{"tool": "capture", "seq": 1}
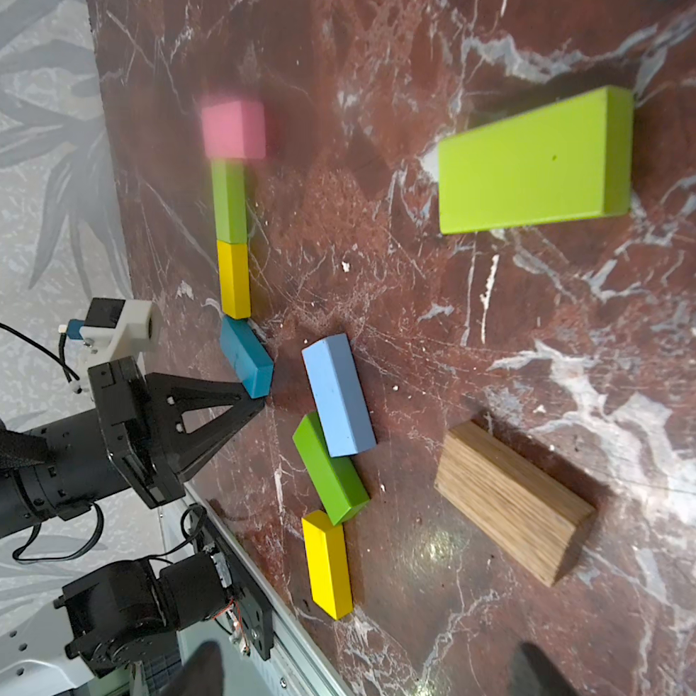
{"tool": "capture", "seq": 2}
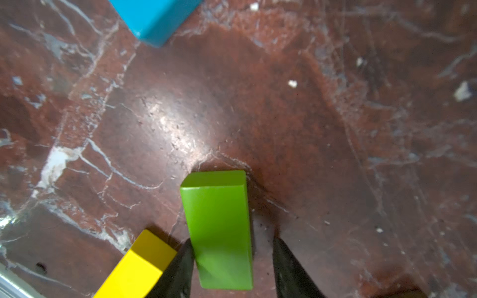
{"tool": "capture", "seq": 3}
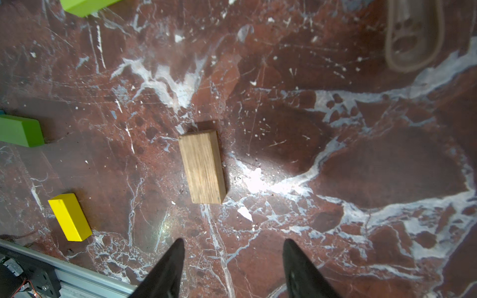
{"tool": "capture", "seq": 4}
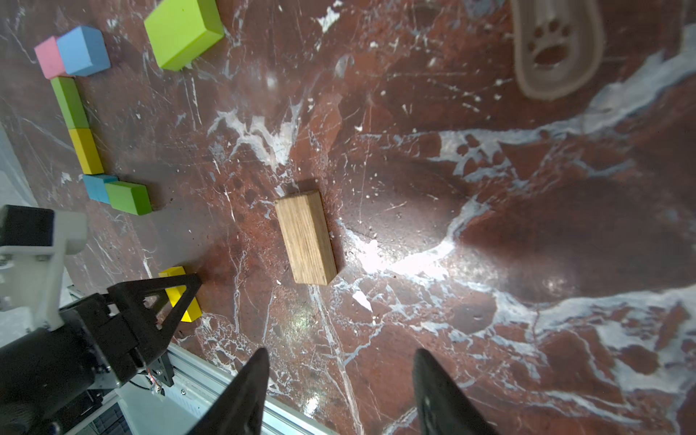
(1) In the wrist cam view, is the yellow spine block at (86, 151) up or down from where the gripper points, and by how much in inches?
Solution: up 1.0
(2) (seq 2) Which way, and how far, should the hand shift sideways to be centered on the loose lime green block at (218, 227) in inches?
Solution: left 0.3
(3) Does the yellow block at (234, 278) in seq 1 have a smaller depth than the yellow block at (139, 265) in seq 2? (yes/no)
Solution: no
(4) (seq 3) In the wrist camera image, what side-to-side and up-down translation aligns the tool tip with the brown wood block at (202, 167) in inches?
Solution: left 1.1 and up 0.5
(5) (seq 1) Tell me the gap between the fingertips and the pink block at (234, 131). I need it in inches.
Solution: 11.2
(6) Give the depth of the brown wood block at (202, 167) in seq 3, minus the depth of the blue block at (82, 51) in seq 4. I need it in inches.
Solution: -3.3
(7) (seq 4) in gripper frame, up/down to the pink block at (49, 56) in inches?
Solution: up 4.5
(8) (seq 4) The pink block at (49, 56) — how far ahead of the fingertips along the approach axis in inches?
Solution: 9.3
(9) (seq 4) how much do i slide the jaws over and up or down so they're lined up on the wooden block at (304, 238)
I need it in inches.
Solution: left 1.0 and up 0.1
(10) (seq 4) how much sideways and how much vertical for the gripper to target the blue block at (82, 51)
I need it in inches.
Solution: left 9.5 and up 4.6
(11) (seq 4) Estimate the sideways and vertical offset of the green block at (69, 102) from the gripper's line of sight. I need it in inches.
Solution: left 12.2 and up 2.9
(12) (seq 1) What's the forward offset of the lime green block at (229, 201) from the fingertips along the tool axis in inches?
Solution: 10.8
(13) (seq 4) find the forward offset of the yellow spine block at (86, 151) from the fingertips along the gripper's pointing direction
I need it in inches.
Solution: 9.1
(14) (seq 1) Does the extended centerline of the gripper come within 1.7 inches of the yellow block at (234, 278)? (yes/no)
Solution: no
